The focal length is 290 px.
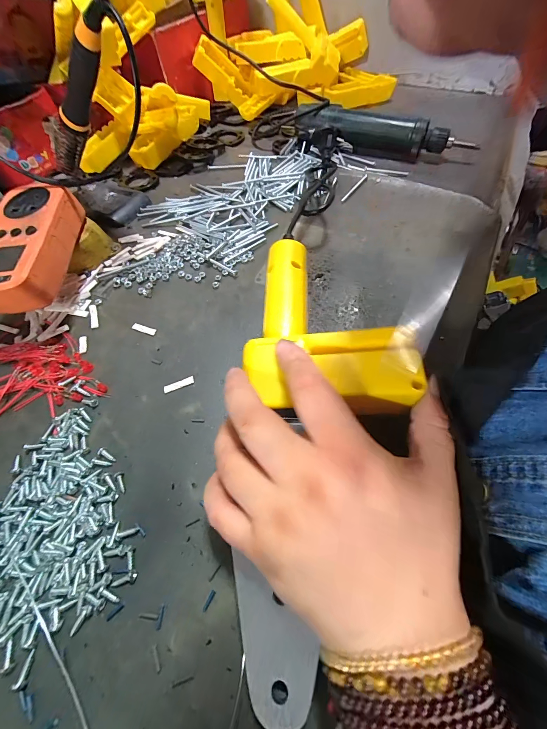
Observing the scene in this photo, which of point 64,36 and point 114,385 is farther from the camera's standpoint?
point 64,36

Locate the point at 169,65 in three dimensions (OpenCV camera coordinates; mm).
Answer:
(-164, -478, 425)

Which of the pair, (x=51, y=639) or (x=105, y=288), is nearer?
(x=51, y=639)

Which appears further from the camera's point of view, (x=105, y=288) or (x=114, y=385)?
(x=105, y=288)

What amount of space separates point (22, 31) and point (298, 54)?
1.361 feet

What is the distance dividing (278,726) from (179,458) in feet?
0.451

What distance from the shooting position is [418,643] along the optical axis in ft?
0.371

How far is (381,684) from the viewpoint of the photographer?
0.111 m

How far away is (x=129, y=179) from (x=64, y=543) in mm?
439

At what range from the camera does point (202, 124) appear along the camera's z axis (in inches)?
17.74

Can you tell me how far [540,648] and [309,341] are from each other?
6.27 inches

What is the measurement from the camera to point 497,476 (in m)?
0.145

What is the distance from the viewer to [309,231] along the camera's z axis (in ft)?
1.022

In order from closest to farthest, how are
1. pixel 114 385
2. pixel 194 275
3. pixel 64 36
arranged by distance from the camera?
pixel 114 385 < pixel 194 275 < pixel 64 36

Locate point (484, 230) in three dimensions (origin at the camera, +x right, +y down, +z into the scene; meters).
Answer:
(0.221, -0.143, 0.284)

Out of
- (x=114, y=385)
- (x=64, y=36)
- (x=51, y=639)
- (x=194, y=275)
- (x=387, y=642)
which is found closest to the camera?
(x=387, y=642)

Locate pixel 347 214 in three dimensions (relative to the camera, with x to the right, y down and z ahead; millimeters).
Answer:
(88, -179, 323)

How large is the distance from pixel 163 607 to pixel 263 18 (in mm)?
895

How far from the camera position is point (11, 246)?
237 mm

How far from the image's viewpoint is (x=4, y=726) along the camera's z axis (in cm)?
16.1

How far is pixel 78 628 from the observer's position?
6.77 inches

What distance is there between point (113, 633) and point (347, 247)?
0.340 meters

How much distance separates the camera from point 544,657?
113mm
